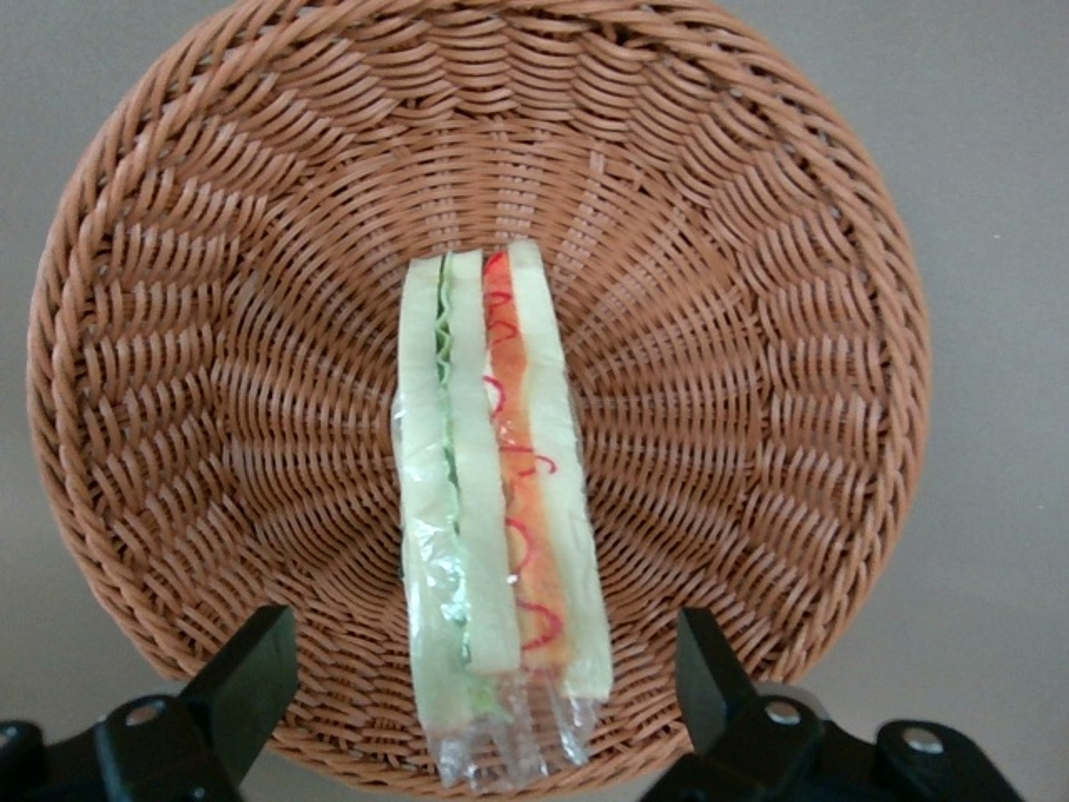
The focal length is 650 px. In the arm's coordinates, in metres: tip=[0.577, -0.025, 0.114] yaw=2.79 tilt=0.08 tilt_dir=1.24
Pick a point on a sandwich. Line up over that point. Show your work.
Sandwich: pixel (493, 518)
Spot straight below the gripper: (490, 617)
Offset right in the picture ≈ 0.001 m
Offset up in the picture ≈ 0.023 m
Picture right, in the arm's axes = (cos(yaw), sin(yaw)) = (cos(2.79), sin(2.79)) = (-0.939, 0.344)
Picture up, in the arm's axes = (-sin(yaw), cos(yaw)) = (-0.344, -0.939)
Move = offset right × picture right + offset up × picture up = 0.001 × (-0.939, 0.344) + 0.023 × (-0.344, -0.939) = (-0.009, -0.021) m
New position = tip + move = (0.577, -0.025) + (-0.009, -0.021) = (0.568, -0.046) m
Length of the move = √((-0.009)² + (-0.021)²) = 0.023 m
Lined up to begin with (within 0.02 m)? 0.023 ≥ 0.02, so no
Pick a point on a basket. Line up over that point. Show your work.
Basket: pixel (201, 333)
Spot straight below the gripper: (490, 617)
Offset right in the picture ≈ -0.113 m
Offset up in the picture ≈ 0.061 m
Picture right, in the arm's axes = (cos(yaw), sin(yaw)) = (cos(2.79), sin(2.79)) = (-0.939, 0.344)
Picture up, in the arm's axes = (-sin(yaw), cos(yaw)) = (-0.344, -0.939)
Move = offset right × picture right + offset up × picture up = -0.113 × (-0.939, 0.344) + 0.061 × (-0.344, -0.939) = (0.085, -0.096) m
New position = tip + move = (0.577, -0.025) + (0.085, -0.096) = (0.662, -0.121) m
Length of the move = √(0.085² + (-0.096)²) = 0.128 m
Lined up to begin with (within 0.02 m)? 0.128 ≥ 0.02, so no
